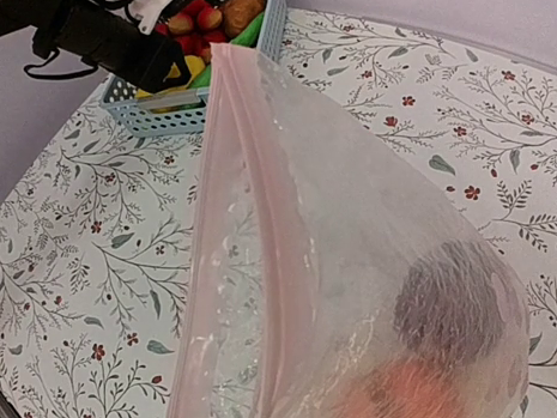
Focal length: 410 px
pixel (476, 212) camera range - 373 mm
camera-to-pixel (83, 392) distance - 370 mm
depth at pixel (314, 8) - 624 mm
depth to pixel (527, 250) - 341 mm
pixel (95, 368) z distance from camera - 381 mm
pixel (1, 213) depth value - 552 mm
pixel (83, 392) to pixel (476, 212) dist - 446 mm
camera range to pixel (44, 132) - 647 mm
